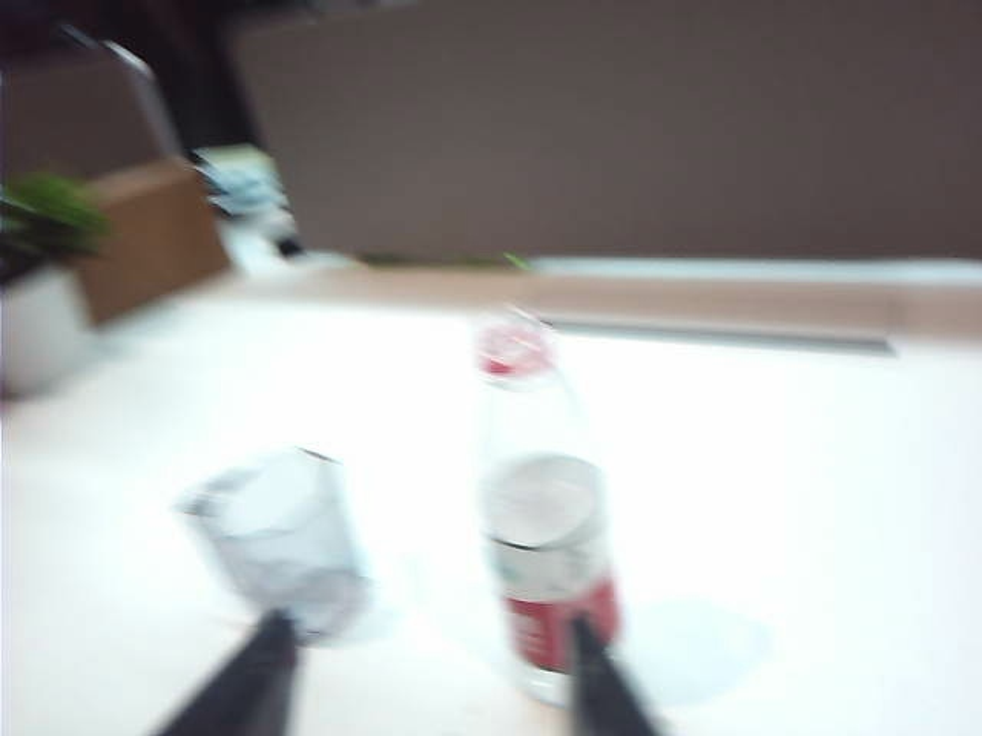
What's the depth to the mug (cm)? Reply in plain English.
I'd estimate 39.7 cm.
I want the one farther from the camera, the bottle or the potted plant. Reply in plain English.
The potted plant, I'd say.
Along whichever side is longest, how long is the mug (cm)? Reply in plain English.
12.2 cm or so.
